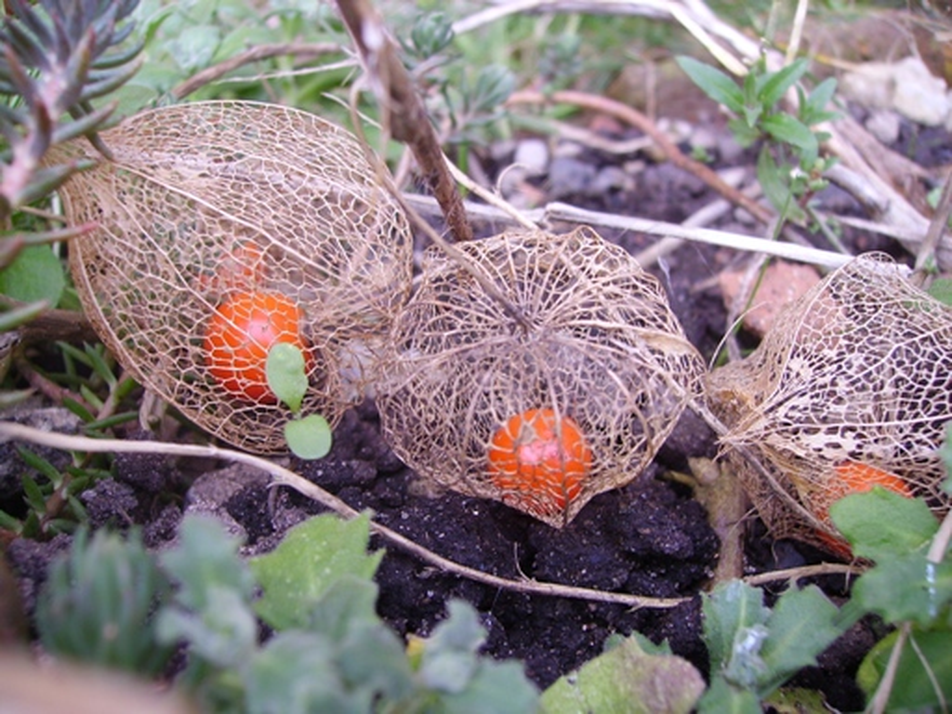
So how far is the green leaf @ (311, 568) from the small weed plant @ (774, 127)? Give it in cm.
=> Close to 12.3 cm.
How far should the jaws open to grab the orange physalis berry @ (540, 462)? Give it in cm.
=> Somewhere near 1.5 cm.
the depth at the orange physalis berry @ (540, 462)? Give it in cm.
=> Roughly 18.8 cm.
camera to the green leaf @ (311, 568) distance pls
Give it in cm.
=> About 17.7 cm from the camera.
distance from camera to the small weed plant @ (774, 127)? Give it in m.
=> Depth: 0.242 m.
